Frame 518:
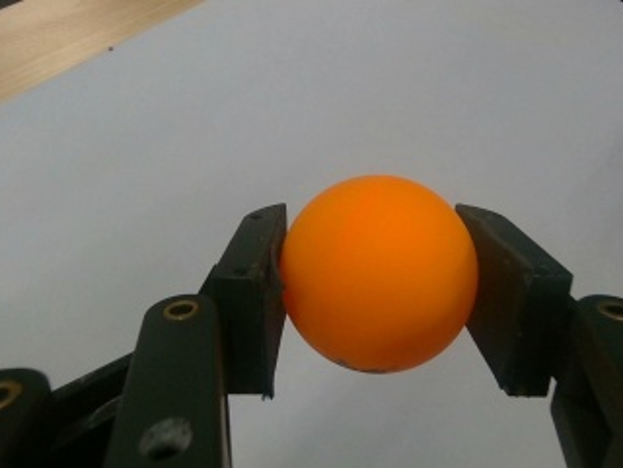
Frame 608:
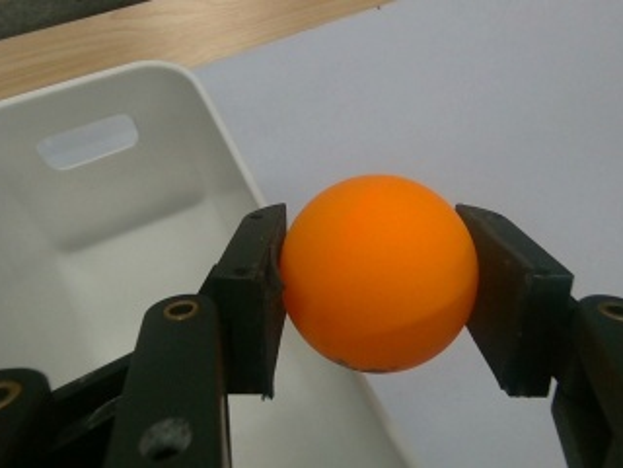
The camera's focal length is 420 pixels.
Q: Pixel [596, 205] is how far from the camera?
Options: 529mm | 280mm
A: 280mm
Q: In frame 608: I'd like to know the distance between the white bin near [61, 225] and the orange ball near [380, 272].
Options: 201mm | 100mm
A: 201mm
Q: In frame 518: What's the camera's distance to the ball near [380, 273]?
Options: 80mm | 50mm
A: 80mm
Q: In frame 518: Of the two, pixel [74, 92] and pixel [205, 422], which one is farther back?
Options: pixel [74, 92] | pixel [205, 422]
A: pixel [74, 92]
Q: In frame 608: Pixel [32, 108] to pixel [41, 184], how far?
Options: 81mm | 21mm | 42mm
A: 42mm
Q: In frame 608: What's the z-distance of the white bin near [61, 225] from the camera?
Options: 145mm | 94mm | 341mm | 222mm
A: 222mm
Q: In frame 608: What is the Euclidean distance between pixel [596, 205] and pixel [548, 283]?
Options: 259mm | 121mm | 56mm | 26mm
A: 259mm
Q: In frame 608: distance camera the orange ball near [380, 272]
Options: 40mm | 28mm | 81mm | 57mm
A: 81mm
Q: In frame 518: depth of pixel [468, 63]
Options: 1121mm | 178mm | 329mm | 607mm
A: 329mm
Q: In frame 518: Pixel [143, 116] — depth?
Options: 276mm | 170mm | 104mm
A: 276mm
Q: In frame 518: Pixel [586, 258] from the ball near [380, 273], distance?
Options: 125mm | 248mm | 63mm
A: 248mm
